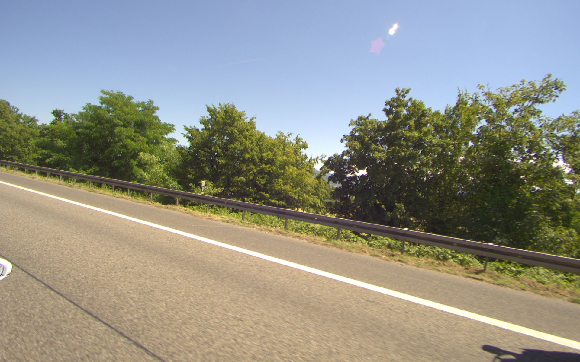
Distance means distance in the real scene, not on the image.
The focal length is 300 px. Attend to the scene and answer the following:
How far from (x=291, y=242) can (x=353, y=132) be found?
7655mm

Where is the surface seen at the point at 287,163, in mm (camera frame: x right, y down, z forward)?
(-253, -1555, 18613)

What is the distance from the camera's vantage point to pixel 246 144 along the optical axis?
17707 millimetres

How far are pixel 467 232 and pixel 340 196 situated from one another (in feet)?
18.5

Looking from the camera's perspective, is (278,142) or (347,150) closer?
(347,150)

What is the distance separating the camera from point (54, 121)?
3218 centimetres

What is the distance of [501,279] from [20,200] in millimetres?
14532

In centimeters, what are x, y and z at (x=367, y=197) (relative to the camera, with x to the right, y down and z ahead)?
(344, 36, 1341)

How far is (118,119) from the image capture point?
2709 centimetres

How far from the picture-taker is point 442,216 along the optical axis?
1284 cm

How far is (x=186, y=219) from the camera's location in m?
10.6

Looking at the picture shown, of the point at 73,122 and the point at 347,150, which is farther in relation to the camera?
the point at 73,122

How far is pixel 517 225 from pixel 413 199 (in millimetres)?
3745

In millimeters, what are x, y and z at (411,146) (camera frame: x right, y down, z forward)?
(5431, -1864, 13463)

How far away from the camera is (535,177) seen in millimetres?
10752

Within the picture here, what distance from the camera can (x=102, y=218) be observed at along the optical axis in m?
8.63

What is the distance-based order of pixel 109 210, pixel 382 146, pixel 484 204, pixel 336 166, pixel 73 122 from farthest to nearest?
pixel 73 122, pixel 382 146, pixel 336 166, pixel 484 204, pixel 109 210

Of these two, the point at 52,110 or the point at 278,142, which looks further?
the point at 52,110

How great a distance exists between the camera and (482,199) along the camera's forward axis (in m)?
12.2

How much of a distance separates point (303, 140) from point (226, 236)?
1472cm

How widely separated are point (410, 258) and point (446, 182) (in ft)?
20.5

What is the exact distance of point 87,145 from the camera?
2803 cm

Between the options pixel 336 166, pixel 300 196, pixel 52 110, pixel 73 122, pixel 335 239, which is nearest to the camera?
pixel 335 239
